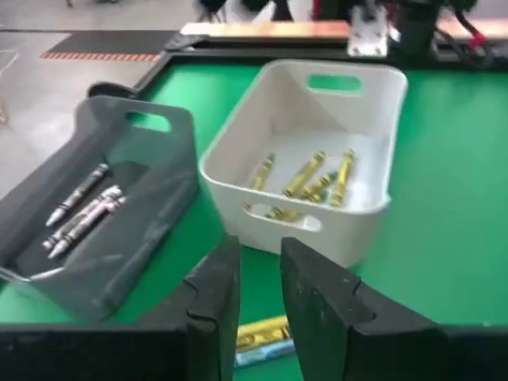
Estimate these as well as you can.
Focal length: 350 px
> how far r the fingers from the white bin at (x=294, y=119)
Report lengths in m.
Close to 0.317 m.
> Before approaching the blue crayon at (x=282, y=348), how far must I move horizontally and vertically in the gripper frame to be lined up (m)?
To line the gripper up with the blue crayon at (x=282, y=348) in its own frame, it should move 0.026 m right and 0.126 m down.
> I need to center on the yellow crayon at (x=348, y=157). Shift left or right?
The yellow crayon at (x=348, y=157)? right.
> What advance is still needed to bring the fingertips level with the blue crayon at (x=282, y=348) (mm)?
Roughly 89 mm ahead of the tips.
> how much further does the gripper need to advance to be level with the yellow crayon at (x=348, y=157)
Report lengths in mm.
Close to 251 mm.
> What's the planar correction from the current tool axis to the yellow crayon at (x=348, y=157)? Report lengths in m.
It's 0.112 m right and 0.034 m down in the gripper's frame.
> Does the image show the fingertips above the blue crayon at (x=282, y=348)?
Yes.
